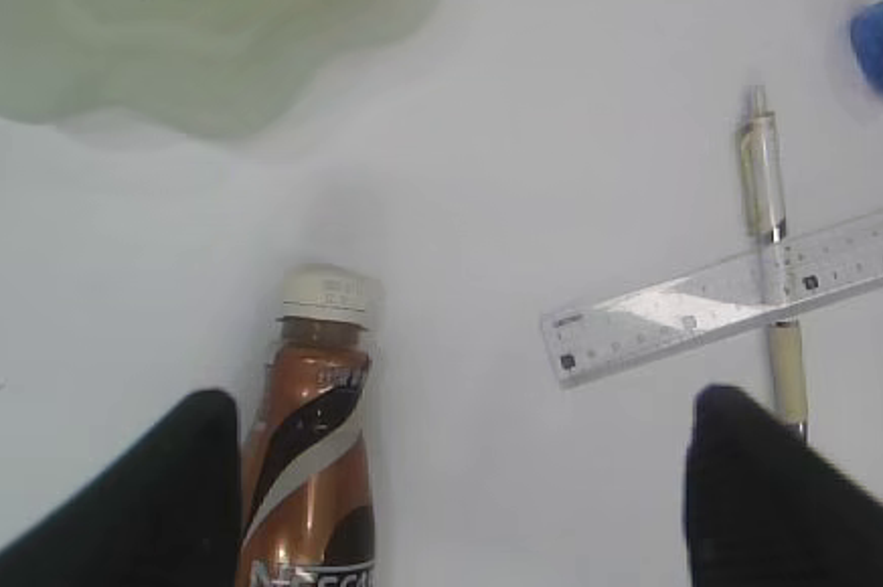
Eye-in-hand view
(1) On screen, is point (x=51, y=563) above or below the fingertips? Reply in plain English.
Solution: Point (x=51, y=563) appears below the fingertips in the picture.
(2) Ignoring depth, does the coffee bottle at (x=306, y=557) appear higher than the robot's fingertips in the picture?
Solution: No.
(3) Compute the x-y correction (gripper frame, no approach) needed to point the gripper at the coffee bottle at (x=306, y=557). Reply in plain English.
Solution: To center the coffee bottle at (x=306, y=557) on the tool axis, the gripper moves 0.05 meters to the left and 0.15 meters down.
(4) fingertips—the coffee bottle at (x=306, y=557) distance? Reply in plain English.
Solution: The separation between the fingertips and the coffee bottle at (x=306, y=557) measures 0.22 meters.
